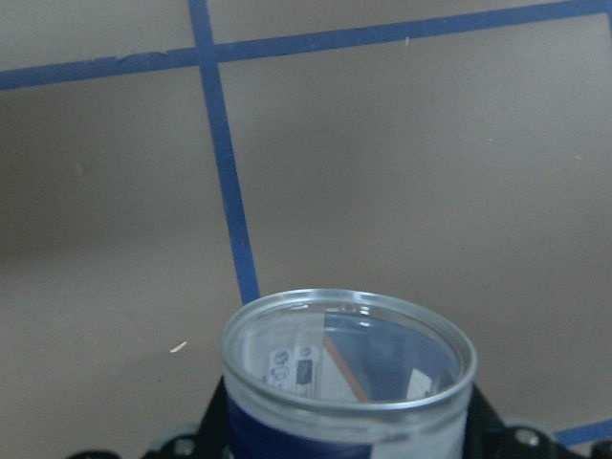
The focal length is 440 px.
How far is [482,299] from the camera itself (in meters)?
0.248

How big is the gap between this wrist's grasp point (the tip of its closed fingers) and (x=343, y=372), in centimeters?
1.7

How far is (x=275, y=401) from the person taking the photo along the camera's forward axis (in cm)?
12.3

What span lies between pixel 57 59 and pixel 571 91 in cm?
27.9

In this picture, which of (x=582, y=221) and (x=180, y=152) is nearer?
(x=180, y=152)

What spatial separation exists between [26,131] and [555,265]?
0.959 ft

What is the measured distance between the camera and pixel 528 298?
25.0cm

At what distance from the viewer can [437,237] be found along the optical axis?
0.245 meters

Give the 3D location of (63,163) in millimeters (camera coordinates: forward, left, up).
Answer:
(225, 124, 34)

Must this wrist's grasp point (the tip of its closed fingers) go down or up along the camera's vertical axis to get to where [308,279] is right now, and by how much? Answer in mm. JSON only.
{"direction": "up", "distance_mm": 32}

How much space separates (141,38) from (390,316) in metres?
0.186

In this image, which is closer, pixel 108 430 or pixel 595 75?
pixel 108 430

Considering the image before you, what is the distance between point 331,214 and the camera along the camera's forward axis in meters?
0.239

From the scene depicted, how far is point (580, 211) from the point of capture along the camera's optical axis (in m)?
0.253

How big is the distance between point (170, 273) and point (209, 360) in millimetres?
49

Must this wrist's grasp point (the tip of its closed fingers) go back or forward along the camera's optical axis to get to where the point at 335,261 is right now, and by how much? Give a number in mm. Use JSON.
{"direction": "forward", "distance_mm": 79}

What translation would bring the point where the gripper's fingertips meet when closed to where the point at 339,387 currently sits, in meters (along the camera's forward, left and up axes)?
(0.016, -0.001, -0.005)

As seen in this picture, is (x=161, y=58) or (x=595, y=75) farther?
(x=595, y=75)

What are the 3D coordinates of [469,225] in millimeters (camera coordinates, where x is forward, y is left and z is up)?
(247, -90, 3)

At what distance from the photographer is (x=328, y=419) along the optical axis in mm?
119

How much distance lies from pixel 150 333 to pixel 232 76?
140 mm

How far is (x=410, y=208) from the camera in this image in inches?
9.58

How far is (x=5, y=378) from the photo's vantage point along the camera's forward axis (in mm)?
222

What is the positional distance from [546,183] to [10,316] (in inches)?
11.62

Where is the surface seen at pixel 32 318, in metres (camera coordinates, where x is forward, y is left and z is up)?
(0.223, 0.139, -0.044)
